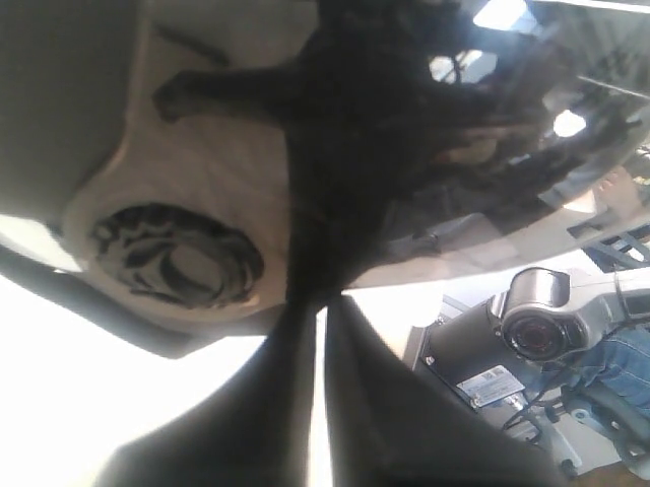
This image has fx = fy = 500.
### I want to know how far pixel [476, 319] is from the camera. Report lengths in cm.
about 53.1 cm

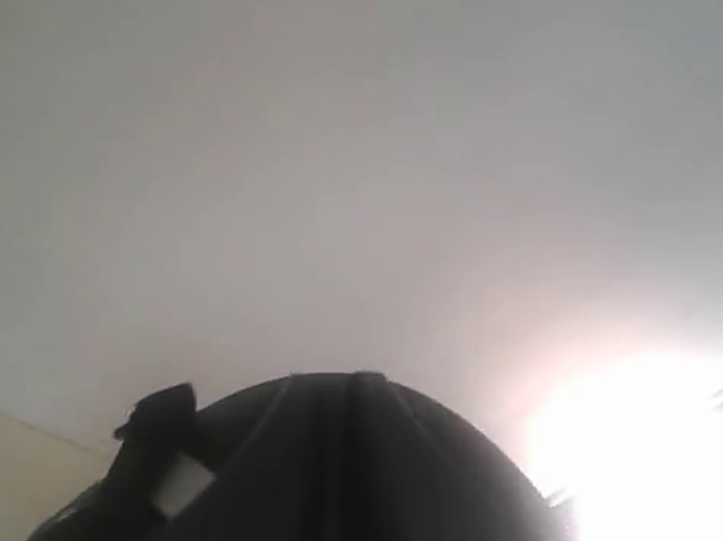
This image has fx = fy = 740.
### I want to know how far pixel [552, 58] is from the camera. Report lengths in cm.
about 77.6 cm

